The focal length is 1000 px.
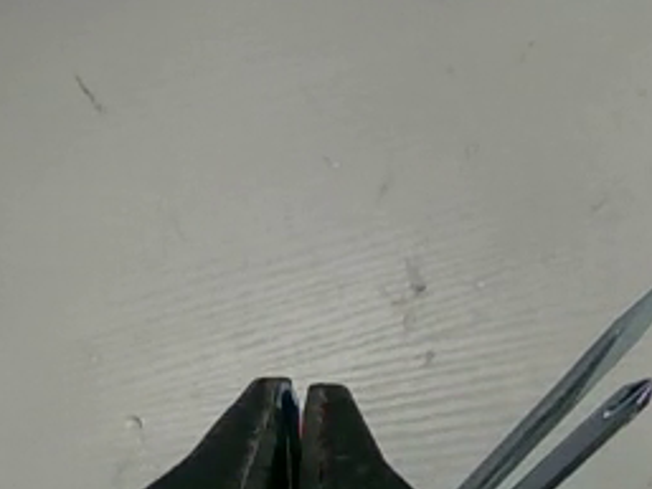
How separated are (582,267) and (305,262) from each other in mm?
84

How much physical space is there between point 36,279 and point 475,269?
0.143m

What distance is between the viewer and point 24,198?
0.337 metres

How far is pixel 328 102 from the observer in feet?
1.075

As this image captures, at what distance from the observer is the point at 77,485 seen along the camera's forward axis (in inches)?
11.87

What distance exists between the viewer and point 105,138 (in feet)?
1.110

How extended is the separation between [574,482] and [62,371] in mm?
161

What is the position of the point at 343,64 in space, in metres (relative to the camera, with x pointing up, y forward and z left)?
(0.059, 0.331, -0.006)

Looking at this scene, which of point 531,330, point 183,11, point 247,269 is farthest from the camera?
point 183,11

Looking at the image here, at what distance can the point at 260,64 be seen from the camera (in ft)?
1.104

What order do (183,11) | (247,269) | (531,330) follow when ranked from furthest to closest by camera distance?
(183,11)
(247,269)
(531,330)

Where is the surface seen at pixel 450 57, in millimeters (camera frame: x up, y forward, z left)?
(61, 325, -40)

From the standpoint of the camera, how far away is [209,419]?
30.1cm

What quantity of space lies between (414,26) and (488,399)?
126 millimetres

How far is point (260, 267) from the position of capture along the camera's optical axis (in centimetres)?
31.4

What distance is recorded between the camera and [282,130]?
327mm

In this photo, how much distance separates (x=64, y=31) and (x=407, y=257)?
0.150 metres

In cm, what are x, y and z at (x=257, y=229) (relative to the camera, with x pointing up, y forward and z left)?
(0.5, 31.8, 2.2)

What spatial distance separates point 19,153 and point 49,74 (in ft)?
0.100

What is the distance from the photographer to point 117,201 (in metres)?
0.330

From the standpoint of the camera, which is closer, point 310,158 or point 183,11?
point 310,158

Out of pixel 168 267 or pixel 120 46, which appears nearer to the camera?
pixel 168 267
